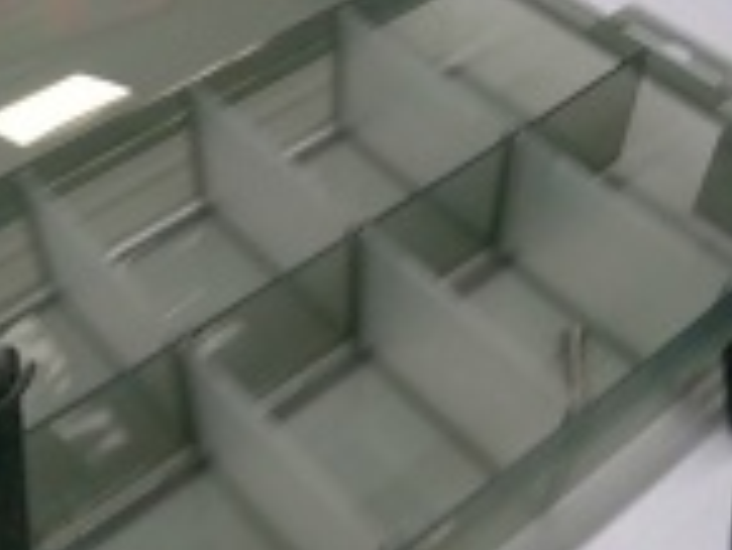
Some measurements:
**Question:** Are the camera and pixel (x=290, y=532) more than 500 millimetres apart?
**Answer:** No.

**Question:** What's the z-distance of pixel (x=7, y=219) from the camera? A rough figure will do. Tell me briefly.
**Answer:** Around 248 millimetres.

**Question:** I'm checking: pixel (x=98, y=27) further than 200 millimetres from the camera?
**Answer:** Yes.

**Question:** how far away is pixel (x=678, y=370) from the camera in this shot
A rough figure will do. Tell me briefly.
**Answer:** It's roughly 236 millimetres from the lens.

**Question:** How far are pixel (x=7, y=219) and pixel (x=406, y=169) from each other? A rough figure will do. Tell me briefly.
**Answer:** Somewhere around 108 millimetres.

